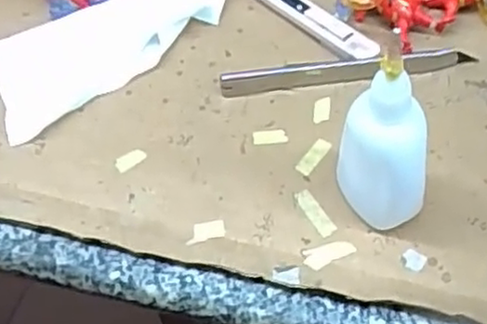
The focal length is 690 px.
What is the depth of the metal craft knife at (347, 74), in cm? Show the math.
Edge pixels: (219, 86), (471, 55)
Actual size parallel to the image plane: about 13.3 cm
Size in the image = sqrt((471 - 219)^2 + (86 - 55)^2) = 254 px
Distance = focal length * actual size / size in the image = 690 * 13.3 / 254 = 36.1 cm
